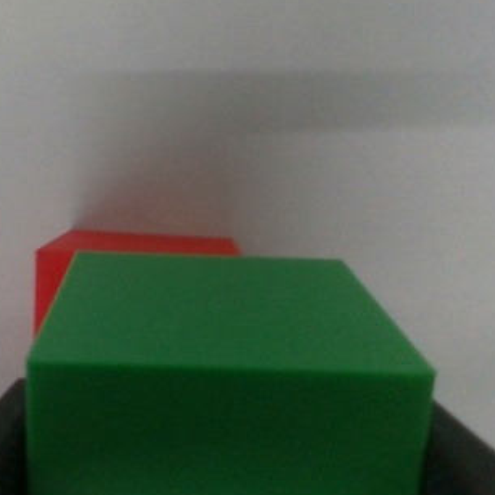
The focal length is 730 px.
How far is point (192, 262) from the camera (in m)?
0.139
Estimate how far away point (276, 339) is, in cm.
10.4
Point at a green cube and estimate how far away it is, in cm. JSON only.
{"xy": [231, 379], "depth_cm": 9.5}
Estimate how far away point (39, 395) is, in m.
0.096
